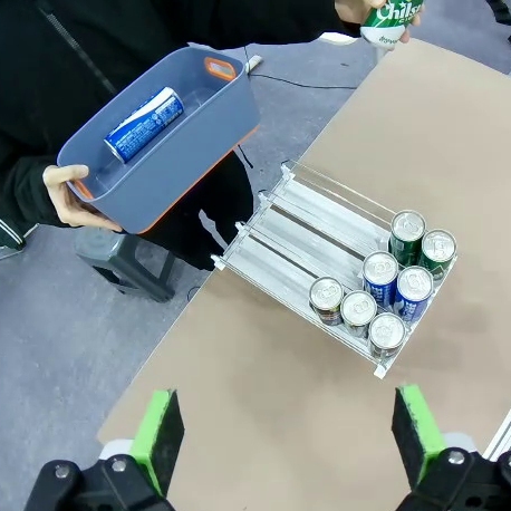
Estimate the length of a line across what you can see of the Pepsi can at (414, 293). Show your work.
True span ≈ 4.8 cm
Edge pixels: (396, 291), (430, 296)
Span in pixels = sqrt((430 - 396)^2 + (296 - 291)^2) = 34 px
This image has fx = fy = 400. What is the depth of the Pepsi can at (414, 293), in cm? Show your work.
Distance from the camera = focal length * true span / span in pixels = 400 * 4.8 / 34 = 56.5 cm
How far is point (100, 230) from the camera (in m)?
1.471
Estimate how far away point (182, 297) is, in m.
1.760
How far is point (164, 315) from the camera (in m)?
1.763
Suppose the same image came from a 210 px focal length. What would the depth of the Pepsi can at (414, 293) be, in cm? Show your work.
Distance from the camera = focal length * true span / span in pixels = 210 * 4.8 / 34 = 29.6 cm
